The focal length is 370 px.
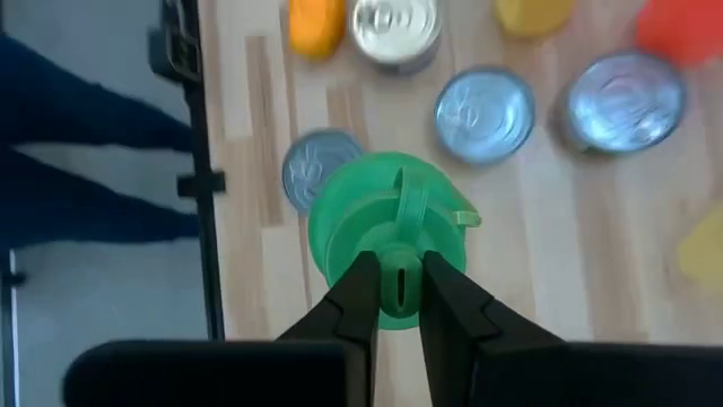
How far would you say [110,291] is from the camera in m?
1.333

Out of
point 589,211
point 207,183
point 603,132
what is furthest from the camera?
point 207,183

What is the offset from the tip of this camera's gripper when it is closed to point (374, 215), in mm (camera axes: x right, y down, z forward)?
(-6, -15, 18)

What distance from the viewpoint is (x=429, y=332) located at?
8.7 cm

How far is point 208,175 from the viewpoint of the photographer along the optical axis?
412 mm

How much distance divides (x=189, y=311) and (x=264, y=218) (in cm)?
102.9

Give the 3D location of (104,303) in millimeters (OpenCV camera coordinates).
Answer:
(-943, 358, 1336)

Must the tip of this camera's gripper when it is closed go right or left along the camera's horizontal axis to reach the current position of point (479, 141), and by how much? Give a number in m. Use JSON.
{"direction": "right", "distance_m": 0.094}

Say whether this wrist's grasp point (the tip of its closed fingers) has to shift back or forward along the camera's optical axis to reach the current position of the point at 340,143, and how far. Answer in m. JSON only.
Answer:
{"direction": "forward", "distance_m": 0.246}

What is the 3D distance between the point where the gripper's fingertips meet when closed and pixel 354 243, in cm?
2.5

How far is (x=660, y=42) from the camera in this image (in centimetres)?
30.6

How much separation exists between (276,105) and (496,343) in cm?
38.7

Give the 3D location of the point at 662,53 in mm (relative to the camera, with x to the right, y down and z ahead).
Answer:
(257, -130, 312)

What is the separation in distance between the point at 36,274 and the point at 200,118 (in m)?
1.510

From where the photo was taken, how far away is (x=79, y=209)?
0.736 metres

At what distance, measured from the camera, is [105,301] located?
1.336 metres

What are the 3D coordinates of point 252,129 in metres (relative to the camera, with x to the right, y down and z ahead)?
(-0.122, -0.085, 0.409)

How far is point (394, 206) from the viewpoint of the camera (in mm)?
125

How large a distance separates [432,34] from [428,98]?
0.061 meters

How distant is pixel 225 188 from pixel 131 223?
62.3cm

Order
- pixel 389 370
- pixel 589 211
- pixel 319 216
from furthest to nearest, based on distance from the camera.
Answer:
1. pixel 389 370
2. pixel 589 211
3. pixel 319 216

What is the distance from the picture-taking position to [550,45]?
344mm

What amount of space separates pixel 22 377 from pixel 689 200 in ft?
6.672

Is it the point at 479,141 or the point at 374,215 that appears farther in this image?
the point at 479,141

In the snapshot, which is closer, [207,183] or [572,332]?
[572,332]

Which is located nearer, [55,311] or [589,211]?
[589,211]

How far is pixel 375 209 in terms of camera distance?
0.415ft
